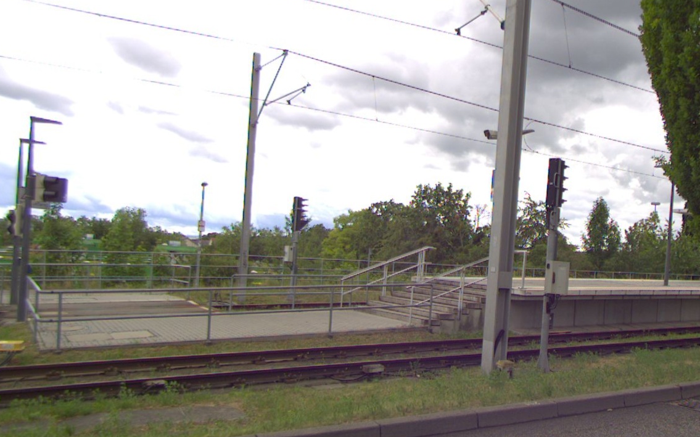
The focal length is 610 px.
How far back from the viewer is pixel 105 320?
13.1m

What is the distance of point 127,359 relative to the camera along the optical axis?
9796 millimetres

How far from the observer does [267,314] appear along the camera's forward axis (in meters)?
14.4

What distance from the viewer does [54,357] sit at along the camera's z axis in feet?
33.7

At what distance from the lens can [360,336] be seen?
41.3ft

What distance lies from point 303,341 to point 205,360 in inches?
90.8

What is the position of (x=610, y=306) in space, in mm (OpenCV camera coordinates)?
(7485, 2410, 16536)

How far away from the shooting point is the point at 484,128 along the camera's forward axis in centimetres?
972

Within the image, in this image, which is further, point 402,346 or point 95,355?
point 402,346

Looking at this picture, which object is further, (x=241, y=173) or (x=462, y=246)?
(x=462, y=246)

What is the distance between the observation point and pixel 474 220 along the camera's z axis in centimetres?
6920

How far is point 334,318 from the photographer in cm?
1377

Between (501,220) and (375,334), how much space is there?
4448 mm

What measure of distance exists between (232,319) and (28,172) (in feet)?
16.3

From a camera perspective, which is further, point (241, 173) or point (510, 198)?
point (241, 173)

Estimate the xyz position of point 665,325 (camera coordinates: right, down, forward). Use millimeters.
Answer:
(8575, 2791, 15430)

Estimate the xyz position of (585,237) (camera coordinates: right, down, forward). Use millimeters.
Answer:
(15380, 1147, 38064)

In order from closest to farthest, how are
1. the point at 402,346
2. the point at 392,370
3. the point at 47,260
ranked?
the point at 392,370, the point at 402,346, the point at 47,260

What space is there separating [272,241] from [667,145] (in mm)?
22502

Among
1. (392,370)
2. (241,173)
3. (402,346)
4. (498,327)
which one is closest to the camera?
(498,327)

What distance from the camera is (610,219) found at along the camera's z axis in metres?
36.9

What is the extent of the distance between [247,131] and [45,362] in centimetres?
1164

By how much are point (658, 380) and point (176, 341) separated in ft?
26.9
